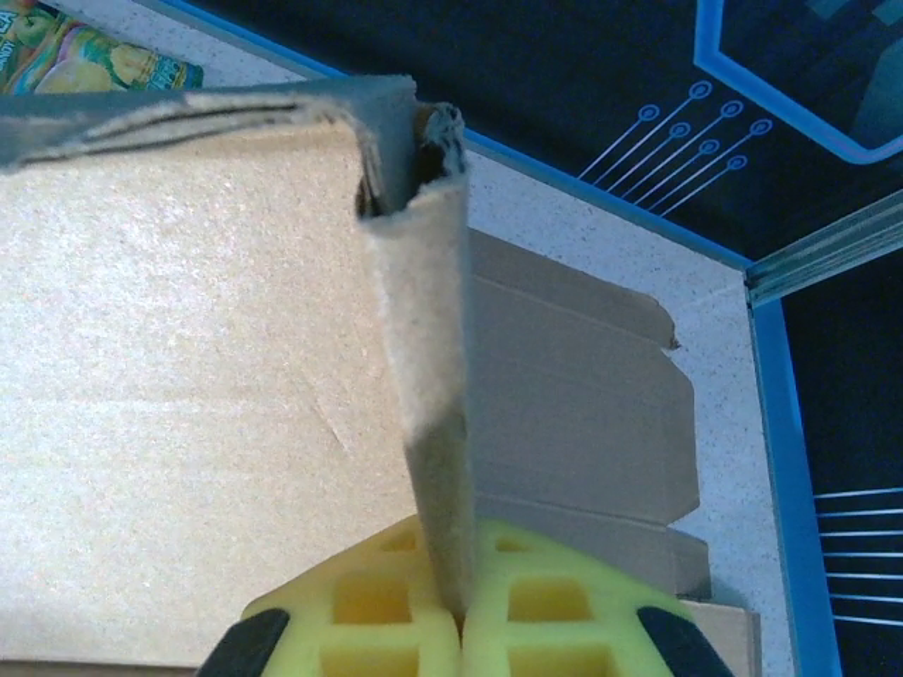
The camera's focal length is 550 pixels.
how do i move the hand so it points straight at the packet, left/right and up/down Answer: 8.8 inches left; 3.3 inches up
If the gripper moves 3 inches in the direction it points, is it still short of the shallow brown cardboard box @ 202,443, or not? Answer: no
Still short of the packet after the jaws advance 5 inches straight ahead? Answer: yes
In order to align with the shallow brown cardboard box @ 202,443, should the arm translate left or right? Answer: left
